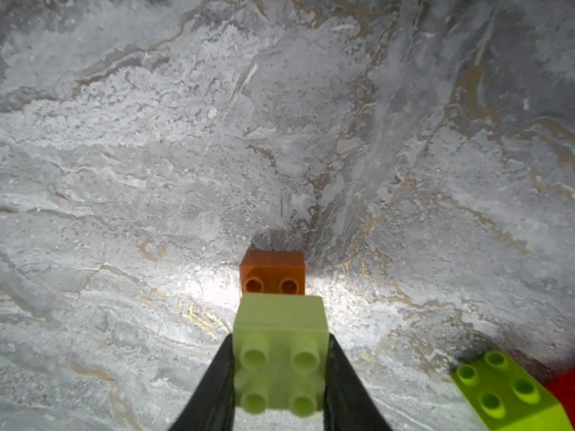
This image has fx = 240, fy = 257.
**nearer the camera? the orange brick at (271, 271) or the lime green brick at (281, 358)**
The lime green brick.

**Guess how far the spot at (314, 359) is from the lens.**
8.1 centimetres.

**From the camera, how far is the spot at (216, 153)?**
12.2 centimetres.

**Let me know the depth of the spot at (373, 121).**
11.7 centimetres.

